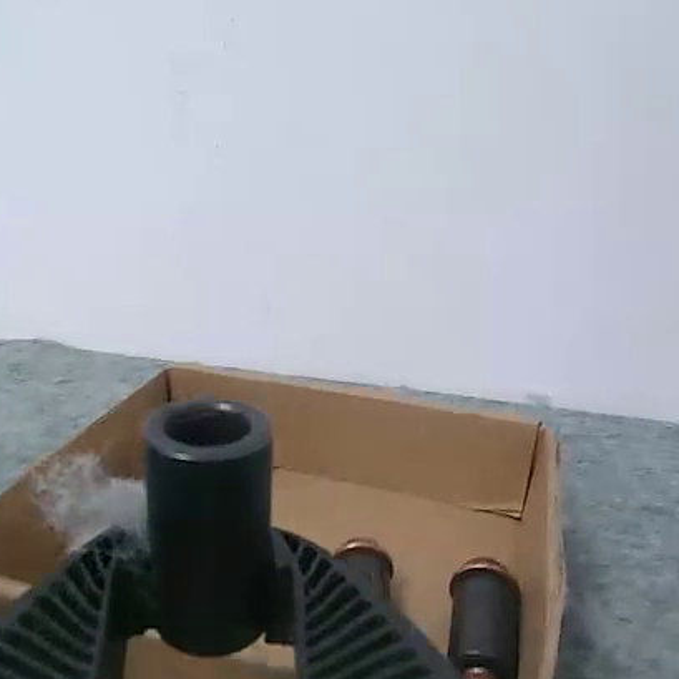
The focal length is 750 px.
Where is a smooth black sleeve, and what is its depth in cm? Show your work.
Pixel: (205, 495)
Opposite edges: (208, 399), (211, 654)
Apparent size = sqrt((211 - 208)^2 + (654 - 399)^2) = 255 px
Real size: about 3.9 cm
Depth = focal length * real size / apparent size = 750 * 3.9 / 255 = 11.5 cm
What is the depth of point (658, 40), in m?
0.316
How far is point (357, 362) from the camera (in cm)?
41.9
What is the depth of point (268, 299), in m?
0.422
